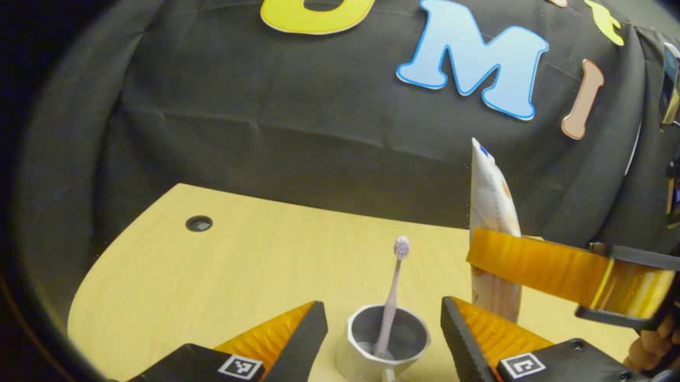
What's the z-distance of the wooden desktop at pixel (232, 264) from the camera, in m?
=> That's 0.379 m.
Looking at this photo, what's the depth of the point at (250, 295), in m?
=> I'd say 0.326 m.
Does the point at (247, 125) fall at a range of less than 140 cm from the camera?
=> Yes.
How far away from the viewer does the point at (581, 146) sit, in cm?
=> Estimated at 51.9 cm.
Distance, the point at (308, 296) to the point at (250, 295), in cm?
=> 9.2 cm or so.
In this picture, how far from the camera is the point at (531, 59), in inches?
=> Maybe 17.5 in.
